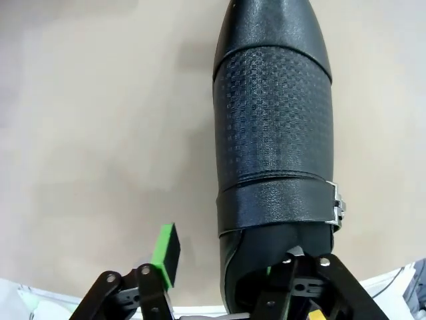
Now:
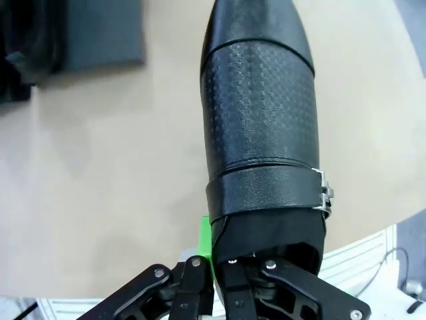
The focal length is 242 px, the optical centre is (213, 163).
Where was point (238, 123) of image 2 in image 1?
moved
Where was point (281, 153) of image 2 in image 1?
moved
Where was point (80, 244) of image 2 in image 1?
[23, 228]
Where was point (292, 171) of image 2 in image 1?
moved
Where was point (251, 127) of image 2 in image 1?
moved
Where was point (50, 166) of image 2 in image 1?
out of view
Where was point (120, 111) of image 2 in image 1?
[76, 12]
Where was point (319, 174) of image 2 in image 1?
on the gripper
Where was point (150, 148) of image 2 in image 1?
[122, 86]
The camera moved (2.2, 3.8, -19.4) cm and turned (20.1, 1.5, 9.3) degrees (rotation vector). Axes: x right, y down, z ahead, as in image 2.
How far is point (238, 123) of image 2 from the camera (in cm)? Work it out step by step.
In image 1: it moved, so can't triangulate
Depth ≈ 11.7 cm
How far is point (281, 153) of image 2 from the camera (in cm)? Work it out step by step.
In image 1: it moved, so can't triangulate
Depth ≈ 11.2 cm
